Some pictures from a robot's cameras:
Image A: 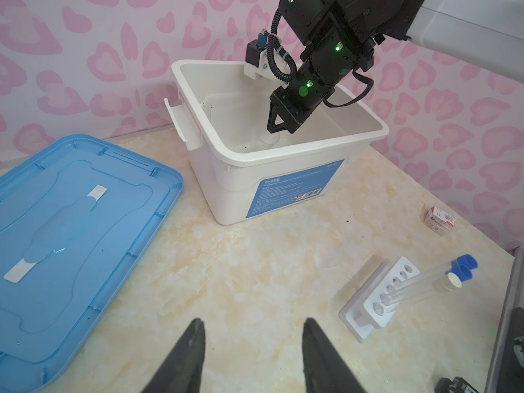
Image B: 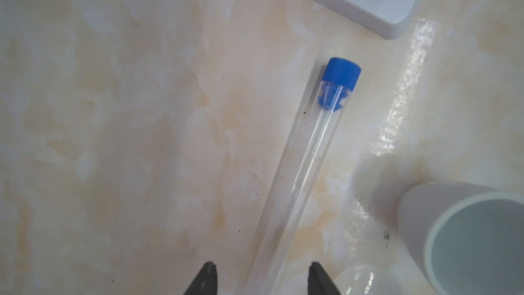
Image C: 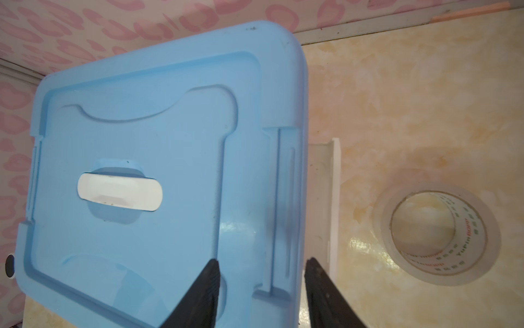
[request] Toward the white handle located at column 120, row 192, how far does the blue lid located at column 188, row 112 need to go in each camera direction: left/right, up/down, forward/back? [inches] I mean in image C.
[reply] 2.6 inches to the left; 2.4 inches down; 0.7 inches forward.
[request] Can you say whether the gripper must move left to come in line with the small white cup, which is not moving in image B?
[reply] No.
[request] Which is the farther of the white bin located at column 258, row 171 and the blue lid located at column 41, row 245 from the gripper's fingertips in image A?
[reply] The blue lid.
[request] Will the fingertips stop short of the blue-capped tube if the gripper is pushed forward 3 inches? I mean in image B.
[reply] No.
